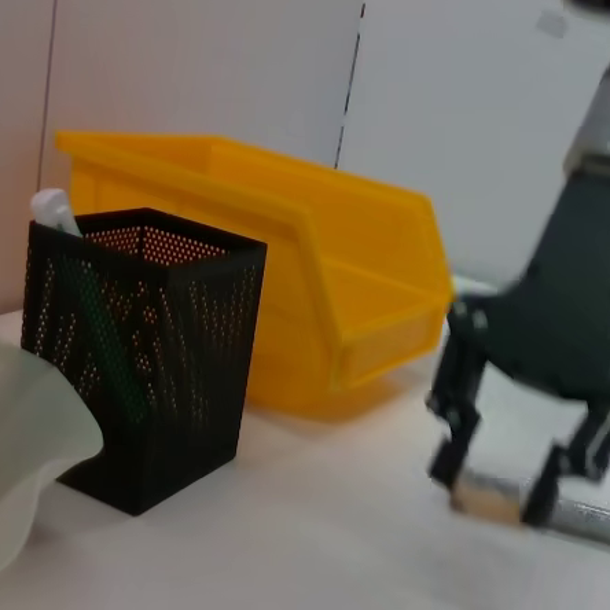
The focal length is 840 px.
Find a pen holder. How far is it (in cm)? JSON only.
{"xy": [143, 307], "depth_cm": 33.0}
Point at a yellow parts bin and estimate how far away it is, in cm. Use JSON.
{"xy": [356, 294], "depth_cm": 56.5}
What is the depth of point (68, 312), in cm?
34.4
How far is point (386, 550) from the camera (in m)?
0.364
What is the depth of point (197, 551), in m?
0.337
